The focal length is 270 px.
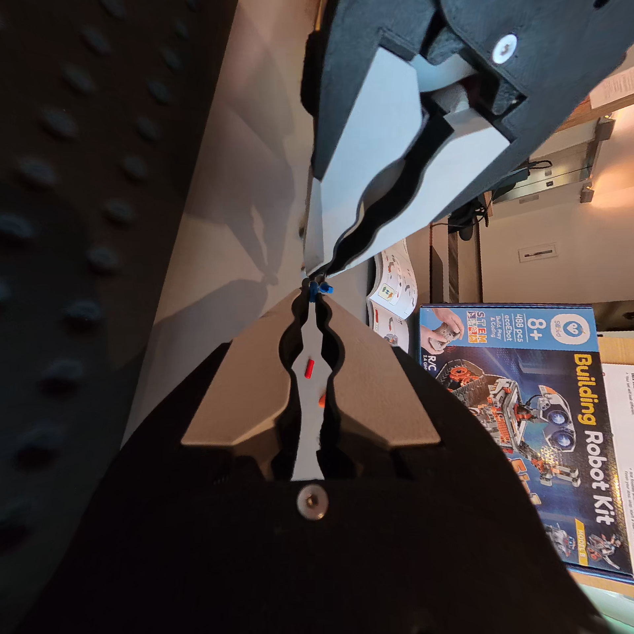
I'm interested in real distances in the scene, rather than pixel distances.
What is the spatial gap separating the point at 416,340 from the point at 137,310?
1.413ft

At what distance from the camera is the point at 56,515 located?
0.088 metres

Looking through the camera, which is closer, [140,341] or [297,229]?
[140,341]

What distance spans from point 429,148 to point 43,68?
14.2 cm

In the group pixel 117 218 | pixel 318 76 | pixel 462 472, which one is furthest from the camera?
pixel 117 218

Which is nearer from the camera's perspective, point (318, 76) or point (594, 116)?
point (318, 76)

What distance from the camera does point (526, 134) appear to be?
0.323 feet

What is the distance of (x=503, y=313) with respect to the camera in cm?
38.8

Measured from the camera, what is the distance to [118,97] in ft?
0.366

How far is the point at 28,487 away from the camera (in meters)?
0.083

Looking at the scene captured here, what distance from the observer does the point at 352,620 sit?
3.8cm

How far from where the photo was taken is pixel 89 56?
0.105 m

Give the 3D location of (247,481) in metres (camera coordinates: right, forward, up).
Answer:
(-0.015, 0.056, -0.035)

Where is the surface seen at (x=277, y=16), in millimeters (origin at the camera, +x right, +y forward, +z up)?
(-34, 231, 261)

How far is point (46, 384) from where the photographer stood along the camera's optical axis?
8.9cm

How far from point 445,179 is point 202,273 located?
0.134 m

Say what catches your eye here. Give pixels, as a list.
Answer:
- blue pin [312,293]

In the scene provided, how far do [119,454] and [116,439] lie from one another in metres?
0.056
